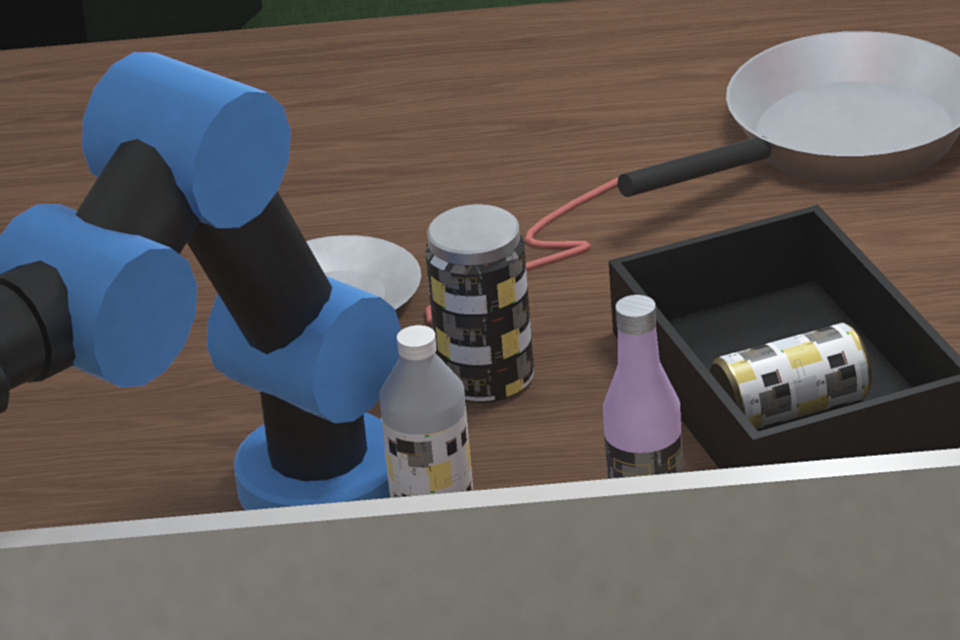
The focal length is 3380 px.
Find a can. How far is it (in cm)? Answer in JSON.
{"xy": [796, 375], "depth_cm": 278.5}
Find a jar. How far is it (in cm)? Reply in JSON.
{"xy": [480, 300], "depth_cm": 282.2}
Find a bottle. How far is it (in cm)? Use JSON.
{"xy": [424, 421], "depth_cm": 266.1}
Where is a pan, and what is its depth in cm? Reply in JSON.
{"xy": [832, 112], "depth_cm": 324.8}
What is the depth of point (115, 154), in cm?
249.5
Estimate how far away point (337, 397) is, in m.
2.681
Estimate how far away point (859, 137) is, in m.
3.205
